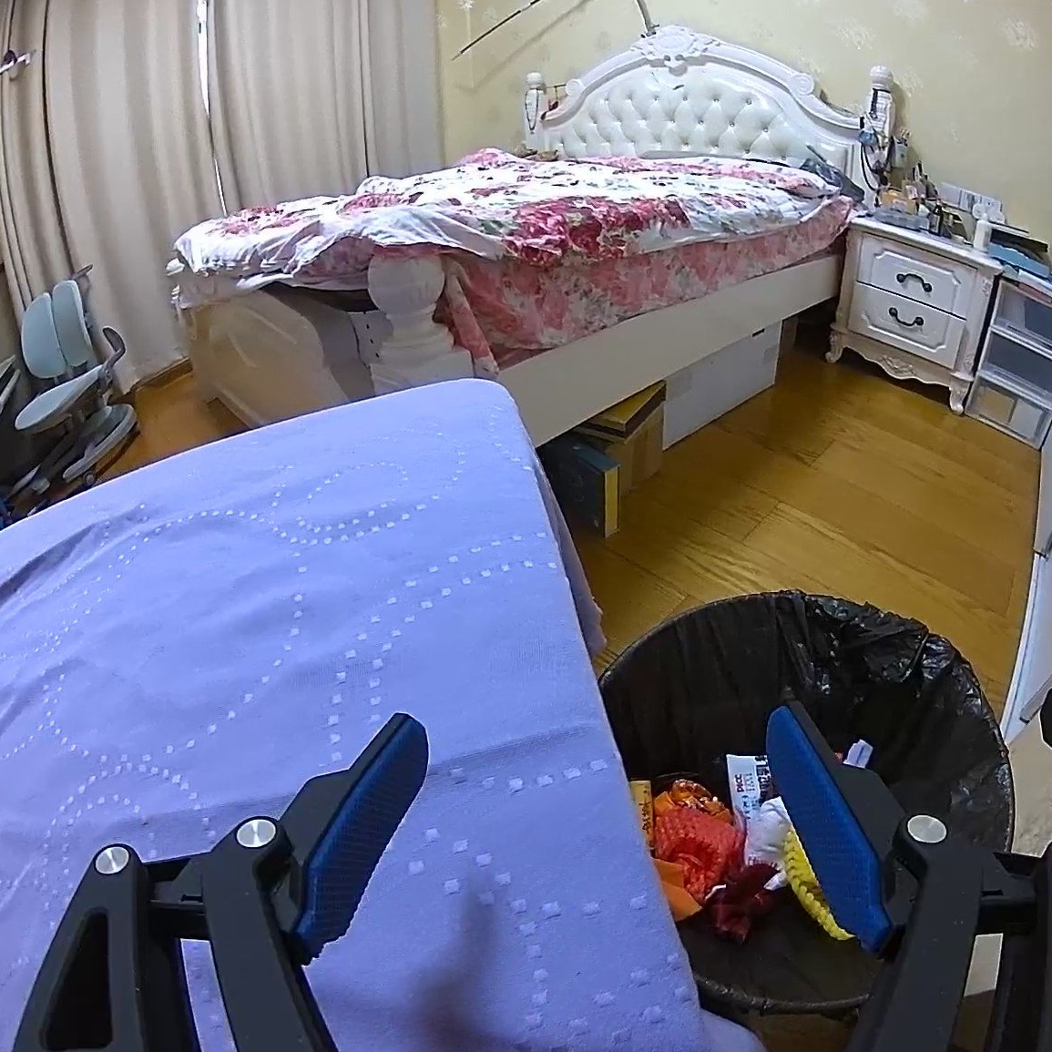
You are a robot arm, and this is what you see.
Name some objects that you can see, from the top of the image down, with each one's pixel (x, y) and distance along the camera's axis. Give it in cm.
floral bedspread: [493, 205], 70.5 cm
white nightstand: [914, 304], 143.7 cm
floral bedspread: [505, 313], 69.6 cm
white bed: [270, 355], 103.0 cm
white storage box: [707, 390], 132.8 cm
black trash can: [703, 687], 36.6 cm
red plastic wrapper: [706, 846], 29.4 cm
yellow mesh foam: [801, 878], 25.7 cm
red plastic wrapper: [733, 910], 26.8 cm

